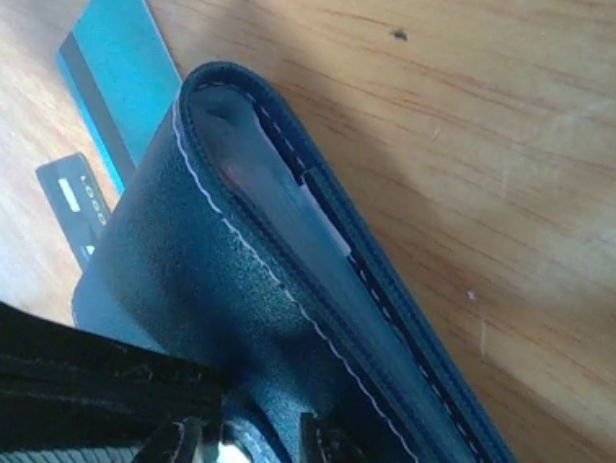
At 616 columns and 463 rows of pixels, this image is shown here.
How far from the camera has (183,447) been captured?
0.082 m

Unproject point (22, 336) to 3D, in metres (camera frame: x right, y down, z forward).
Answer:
(-0.043, 0.016, 0.092)

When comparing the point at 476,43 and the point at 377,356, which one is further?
the point at 377,356

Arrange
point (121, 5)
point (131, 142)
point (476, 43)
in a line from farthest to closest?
point (131, 142), point (121, 5), point (476, 43)

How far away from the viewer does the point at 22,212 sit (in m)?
0.259

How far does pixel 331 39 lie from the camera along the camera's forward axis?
0.078m

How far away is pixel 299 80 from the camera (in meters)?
0.086

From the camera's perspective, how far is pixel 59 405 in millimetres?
90

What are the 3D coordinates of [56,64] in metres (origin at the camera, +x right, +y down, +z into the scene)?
(-0.062, -0.041, 0.152)

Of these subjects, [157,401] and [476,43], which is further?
[157,401]

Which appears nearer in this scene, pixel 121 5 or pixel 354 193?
pixel 354 193

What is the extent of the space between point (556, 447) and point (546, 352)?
14 millimetres

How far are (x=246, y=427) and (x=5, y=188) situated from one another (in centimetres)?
20.0

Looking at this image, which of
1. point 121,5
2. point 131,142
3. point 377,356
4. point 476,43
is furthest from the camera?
point 131,142

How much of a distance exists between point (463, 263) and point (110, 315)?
3.06 inches

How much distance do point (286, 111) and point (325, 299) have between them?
26 mm

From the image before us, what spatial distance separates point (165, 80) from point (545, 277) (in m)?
0.073

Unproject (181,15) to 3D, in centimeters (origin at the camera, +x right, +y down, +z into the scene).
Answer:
(-2.0, -3.4, 10.0)

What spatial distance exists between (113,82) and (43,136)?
0.228 ft

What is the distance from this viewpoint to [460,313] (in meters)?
0.083

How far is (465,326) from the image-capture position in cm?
8.4

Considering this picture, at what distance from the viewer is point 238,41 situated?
0.092 m

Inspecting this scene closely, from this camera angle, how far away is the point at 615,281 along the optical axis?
0.212 feet
